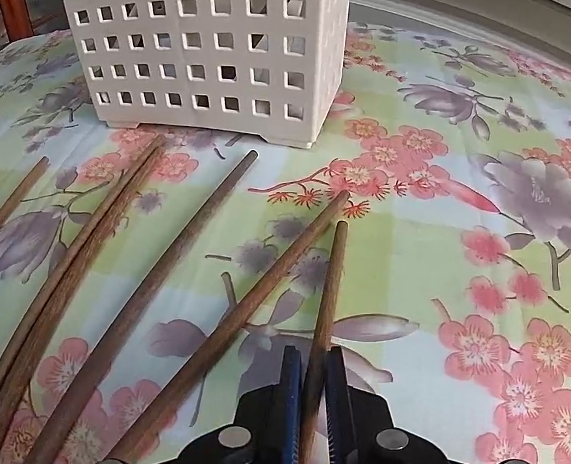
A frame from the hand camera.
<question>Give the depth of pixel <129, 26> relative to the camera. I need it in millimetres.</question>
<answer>Roughly 176mm</answer>
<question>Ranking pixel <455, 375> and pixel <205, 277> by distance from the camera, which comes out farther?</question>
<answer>Pixel <205, 277></answer>
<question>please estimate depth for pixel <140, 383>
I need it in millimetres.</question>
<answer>Roughly 126mm</answer>
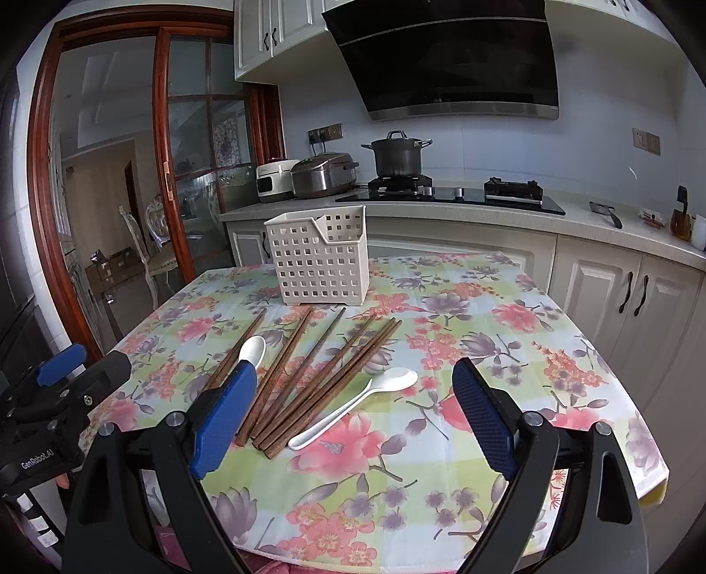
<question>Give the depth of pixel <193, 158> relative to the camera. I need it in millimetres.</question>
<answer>Roughly 1249mm</answer>
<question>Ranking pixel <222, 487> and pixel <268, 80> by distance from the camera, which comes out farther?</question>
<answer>Pixel <268, 80></answer>
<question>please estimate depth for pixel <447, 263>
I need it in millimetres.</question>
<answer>Roughly 575mm</answer>
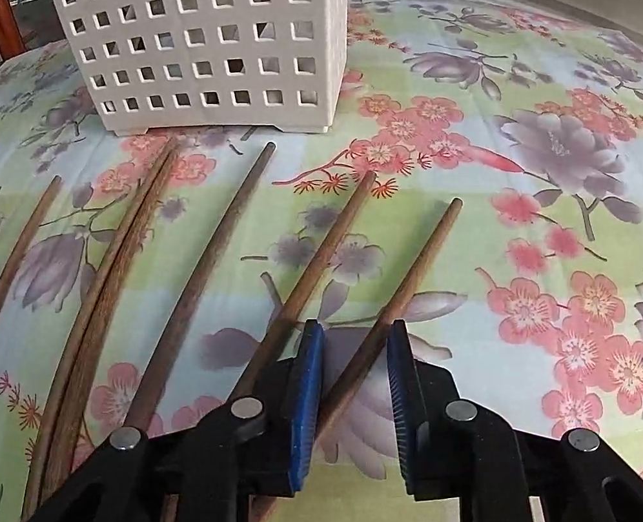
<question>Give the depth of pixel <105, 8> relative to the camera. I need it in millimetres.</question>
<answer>Roughly 142mm</answer>
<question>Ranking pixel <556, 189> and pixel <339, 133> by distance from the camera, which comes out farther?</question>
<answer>Pixel <339, 133></answer>
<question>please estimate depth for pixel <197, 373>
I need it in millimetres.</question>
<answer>Roughly 131mm</answer>
